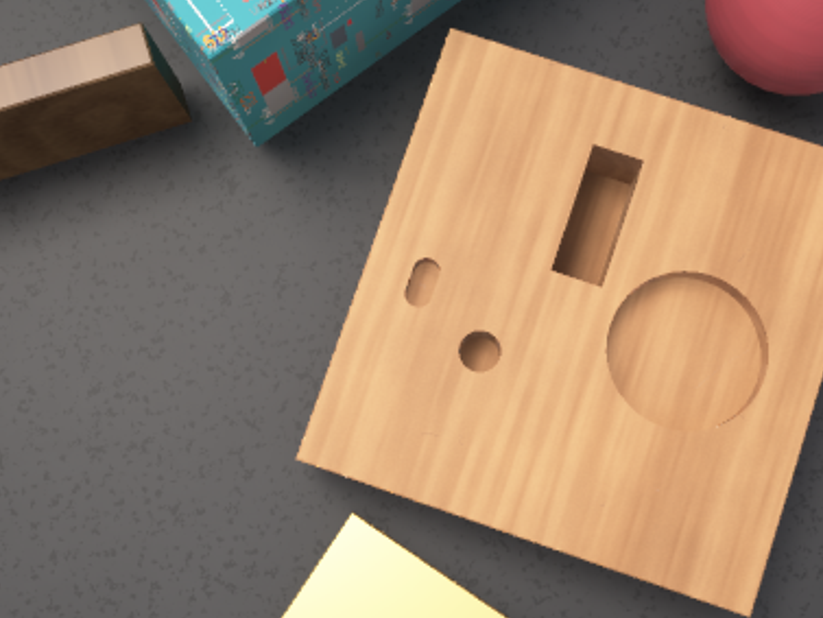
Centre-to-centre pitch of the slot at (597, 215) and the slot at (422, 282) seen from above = 0.06 metres
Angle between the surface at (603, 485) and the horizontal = 0°
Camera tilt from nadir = 10°
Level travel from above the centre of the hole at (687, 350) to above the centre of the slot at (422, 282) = 0.09 metres
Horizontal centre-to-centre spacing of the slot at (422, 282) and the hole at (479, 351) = 0.03 metres
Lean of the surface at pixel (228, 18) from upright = 90°
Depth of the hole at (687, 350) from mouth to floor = 0.01 metres
